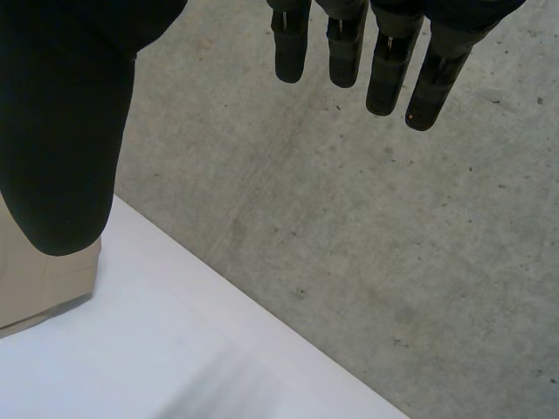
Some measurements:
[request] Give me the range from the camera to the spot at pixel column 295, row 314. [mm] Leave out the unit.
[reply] 702
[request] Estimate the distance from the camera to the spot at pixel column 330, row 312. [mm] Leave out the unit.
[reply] 681
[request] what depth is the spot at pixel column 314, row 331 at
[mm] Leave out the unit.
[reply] 691
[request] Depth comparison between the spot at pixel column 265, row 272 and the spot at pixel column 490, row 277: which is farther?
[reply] spot at pixel column 265, row 272
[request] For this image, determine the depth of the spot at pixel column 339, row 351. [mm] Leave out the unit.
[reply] 678
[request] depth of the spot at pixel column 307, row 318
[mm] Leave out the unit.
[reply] 695
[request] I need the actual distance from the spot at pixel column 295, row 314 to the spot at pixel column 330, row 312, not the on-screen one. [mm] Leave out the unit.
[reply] 72
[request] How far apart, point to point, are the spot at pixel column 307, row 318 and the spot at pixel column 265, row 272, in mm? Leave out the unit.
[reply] 125
